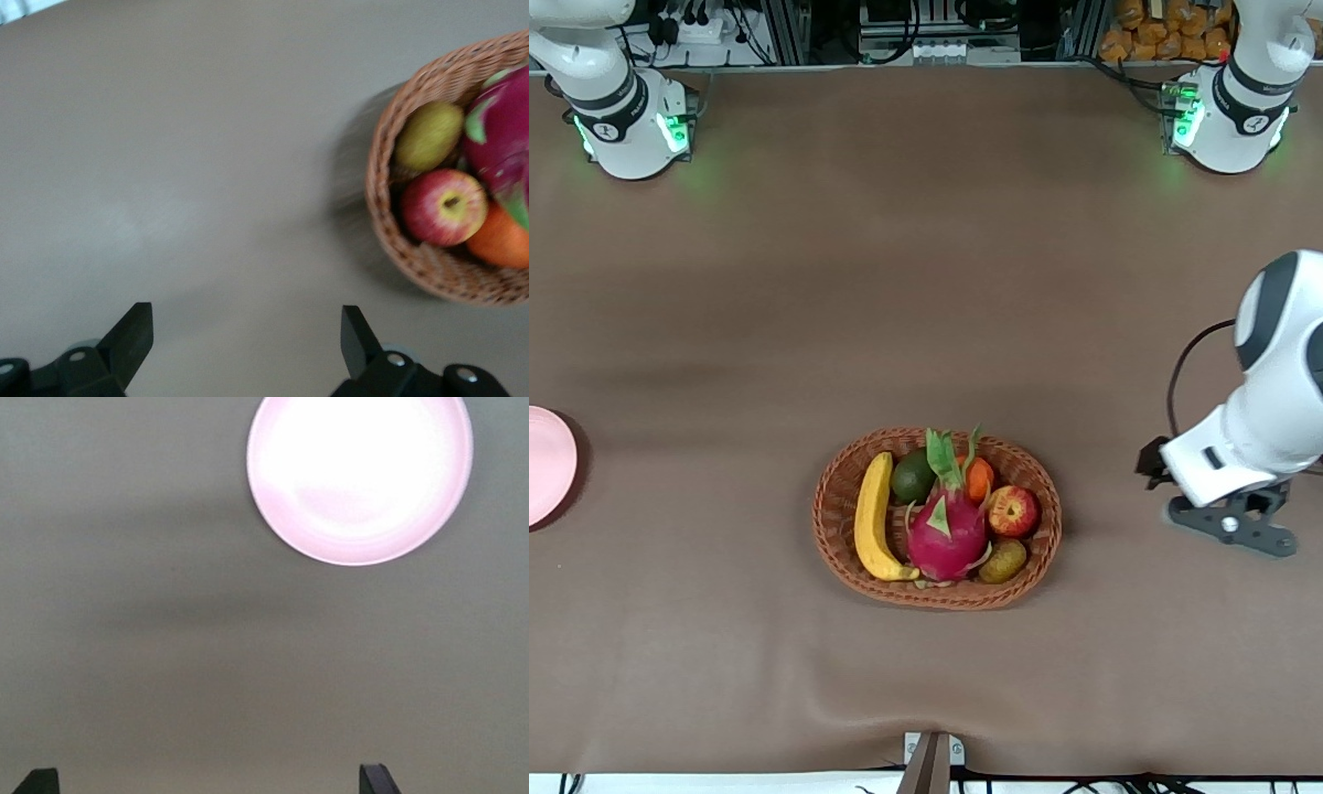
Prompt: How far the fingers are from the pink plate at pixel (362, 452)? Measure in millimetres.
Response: Approximately 376 millimeters

